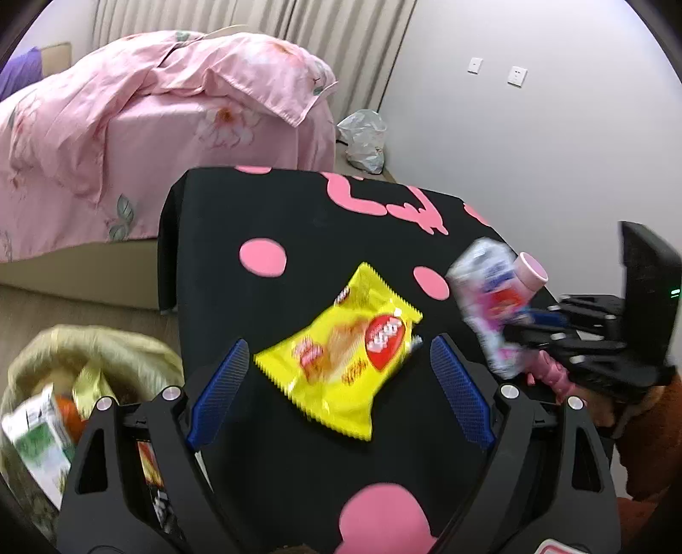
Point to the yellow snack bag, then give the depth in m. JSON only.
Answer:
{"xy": [345, 353], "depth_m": 0.150}

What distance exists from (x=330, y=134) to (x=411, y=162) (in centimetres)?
115.1

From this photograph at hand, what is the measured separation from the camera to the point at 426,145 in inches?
51.29

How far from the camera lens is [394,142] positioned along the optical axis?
166.0cm

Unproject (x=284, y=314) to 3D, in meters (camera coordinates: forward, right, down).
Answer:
(0.176, -0.037, 0.029)

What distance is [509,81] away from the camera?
662 mm

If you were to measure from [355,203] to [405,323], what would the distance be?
0.624 feet

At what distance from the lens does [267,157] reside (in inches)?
15.12

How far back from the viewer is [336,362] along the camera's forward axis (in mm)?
144

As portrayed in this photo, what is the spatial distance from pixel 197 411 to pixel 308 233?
0.202 metres

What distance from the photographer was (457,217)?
431 mm

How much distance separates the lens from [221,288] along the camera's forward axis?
174mm

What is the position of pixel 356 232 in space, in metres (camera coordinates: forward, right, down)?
(0.277, 0.020, -0.043)

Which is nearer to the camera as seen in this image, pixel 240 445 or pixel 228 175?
pixel 240 445

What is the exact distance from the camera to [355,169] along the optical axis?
5.683 ft

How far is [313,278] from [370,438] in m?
0.127

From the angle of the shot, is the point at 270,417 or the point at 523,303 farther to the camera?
the point at 523,303

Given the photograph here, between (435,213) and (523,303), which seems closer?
(523,303)
